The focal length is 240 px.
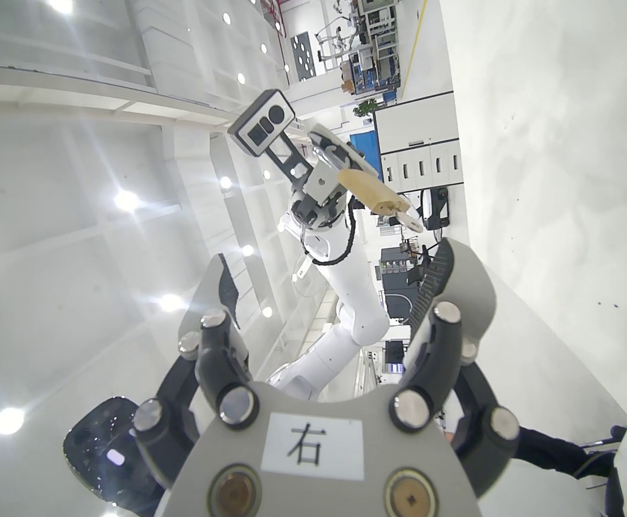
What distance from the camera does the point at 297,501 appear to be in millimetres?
48

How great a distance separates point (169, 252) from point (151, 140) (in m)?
1.700

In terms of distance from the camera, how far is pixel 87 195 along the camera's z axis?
8.960 ft

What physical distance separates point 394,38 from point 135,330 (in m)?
6.861

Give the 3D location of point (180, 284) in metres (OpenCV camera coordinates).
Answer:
(-2.114, 0.420, 3.800)

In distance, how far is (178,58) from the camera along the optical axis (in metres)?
3.217

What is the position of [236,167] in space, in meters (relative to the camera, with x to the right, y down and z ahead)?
(-1.399, -1.703, 4.341)

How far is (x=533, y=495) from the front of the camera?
10.63 inches

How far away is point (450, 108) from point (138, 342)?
4.435m

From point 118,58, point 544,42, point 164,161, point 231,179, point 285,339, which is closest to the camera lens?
point 544,42

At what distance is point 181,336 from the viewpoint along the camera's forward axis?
8.9cm

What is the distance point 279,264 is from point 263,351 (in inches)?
73.04

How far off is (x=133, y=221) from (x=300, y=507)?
4083 millimetres

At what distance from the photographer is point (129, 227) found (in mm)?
3184

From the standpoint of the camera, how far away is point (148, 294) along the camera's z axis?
135.08 inches

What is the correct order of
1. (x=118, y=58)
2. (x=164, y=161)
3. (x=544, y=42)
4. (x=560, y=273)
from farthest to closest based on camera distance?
(x=164, y=161) > (x=118, y=58) > (x=560, y=273) > (x=544, y=42)

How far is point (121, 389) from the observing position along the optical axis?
3.100 m

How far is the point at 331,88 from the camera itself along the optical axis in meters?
4.903

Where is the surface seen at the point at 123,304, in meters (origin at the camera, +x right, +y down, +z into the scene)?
(-2.574, 0.638, 3.167)

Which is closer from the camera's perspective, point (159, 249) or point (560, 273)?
point (560, 273)

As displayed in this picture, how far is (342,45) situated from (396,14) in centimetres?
119.6

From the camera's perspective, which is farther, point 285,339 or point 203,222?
point 285,339

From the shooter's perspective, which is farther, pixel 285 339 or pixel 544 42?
pixel 285 339
